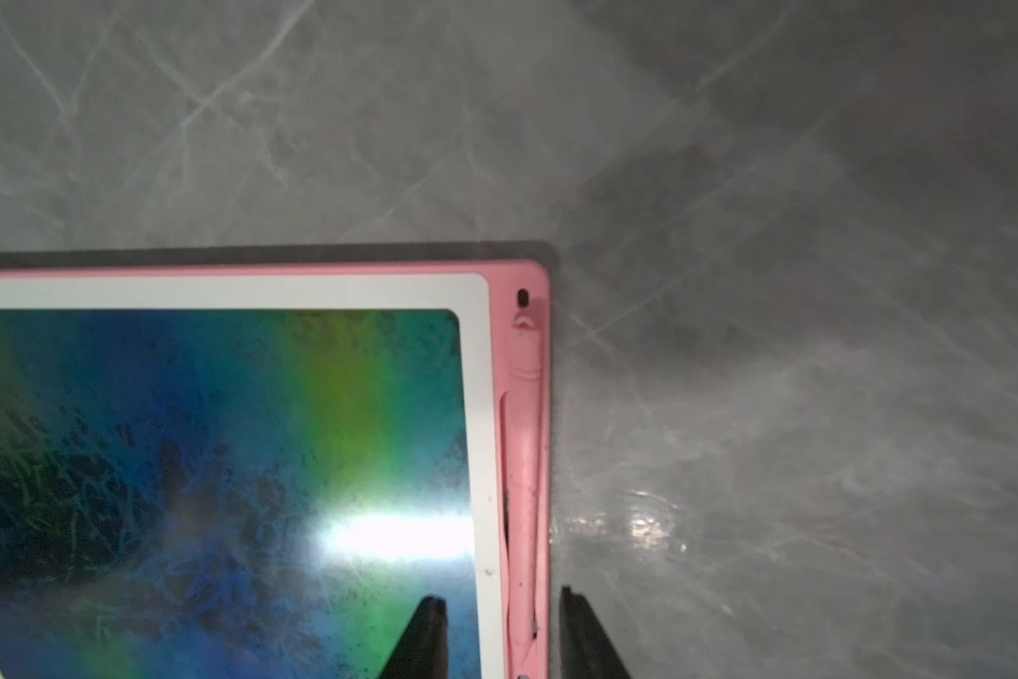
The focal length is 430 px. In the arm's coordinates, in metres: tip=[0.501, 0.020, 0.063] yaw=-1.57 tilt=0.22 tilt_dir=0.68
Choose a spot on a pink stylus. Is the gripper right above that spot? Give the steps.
Pink stylus: at (523, 402)
Spot straight below the gripper: (498, 509)
Offset right in the picture ~ 0.006 m
Offset up in the picture ~ 0.034 m
Picture right, in the arm's axes = (cos(yaw), sin(yaw)) = (cos(-1.57), sin(-1.57)) = (0.001, -1.000)
Picture up, in the arm's axes = (-sin(yaw), cos(yaw)) = (1.000, 0.001)
Move = offset right * picture right + offset up * picture up = 0.006 * (0.001, -1.000) + 0.034 * (1.000, 0.001) = (0.034, -0.006) m
Goal = tip + move = (0.501, 0.020) + (0.034, -0.006) = (0.535, 0.014) m
Length of the move = sqrt(0.034**2 + (-0.006)**2) = 0.035 m
Lined up (within 0.02 m)? 0.035 >= 0.02, so no
